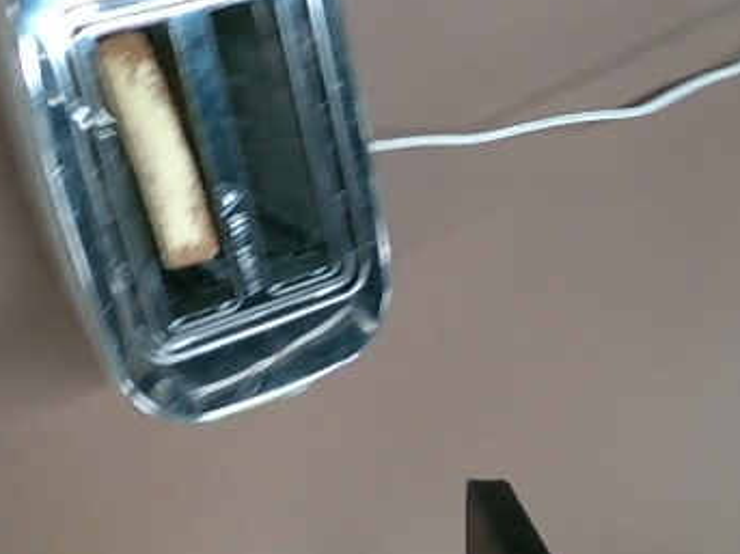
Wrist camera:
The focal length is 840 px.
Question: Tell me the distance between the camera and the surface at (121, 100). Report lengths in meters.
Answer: 0.353 m

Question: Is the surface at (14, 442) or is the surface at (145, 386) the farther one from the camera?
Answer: the surface at (14, 442)

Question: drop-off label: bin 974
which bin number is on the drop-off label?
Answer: Bin 974

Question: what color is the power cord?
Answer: The cord is white.

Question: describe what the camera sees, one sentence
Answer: A shiny metal two-slot toaster with a slice of bread in one slot sits on a plain brownish surface, with a cord running off to the right and a dark tip at the bottom edge.

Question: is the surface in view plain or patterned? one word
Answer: Plain

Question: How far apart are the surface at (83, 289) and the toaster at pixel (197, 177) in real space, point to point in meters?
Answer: 0.073 m

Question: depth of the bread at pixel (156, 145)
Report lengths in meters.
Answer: 0.363 m

